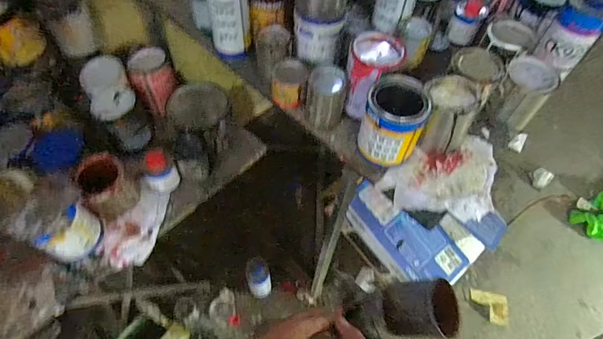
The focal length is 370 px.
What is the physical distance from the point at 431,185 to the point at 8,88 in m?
0.953

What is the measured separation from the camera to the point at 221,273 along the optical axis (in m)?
1.439

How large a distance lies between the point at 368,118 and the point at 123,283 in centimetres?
92.8

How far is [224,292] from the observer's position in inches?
55.97

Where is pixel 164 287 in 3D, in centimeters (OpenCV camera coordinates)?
(-49.2, 42.4, 131.4)

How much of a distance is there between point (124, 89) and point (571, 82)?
79.83 inches

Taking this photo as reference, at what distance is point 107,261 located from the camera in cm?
77.4

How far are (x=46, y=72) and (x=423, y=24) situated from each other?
0.891m

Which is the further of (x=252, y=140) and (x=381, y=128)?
(x=252, y=140)

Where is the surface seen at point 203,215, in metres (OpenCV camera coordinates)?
(-0.391, 0.184, 1.465)

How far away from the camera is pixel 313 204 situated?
5.048 feet

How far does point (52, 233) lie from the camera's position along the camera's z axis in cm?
67.9

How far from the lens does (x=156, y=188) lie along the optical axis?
2.710 ft

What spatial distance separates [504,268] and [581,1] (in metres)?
1.121

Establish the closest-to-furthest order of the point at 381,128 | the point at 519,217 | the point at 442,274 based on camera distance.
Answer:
the point at 381,128 < the point at 442,274 < the point at 519,217

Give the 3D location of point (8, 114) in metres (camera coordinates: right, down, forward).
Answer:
(-0.672, -0.127, 0.841)

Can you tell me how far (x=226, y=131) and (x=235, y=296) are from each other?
77.5cm

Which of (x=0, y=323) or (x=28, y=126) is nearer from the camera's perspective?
(x=0, y=323)

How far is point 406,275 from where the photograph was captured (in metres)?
1.169

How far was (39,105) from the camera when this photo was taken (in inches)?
34.53

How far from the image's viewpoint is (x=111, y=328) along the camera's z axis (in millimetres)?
1298

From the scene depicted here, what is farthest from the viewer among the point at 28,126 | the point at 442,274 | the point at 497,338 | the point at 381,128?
the point at 497,338

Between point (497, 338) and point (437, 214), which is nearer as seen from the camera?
point (437, 214)
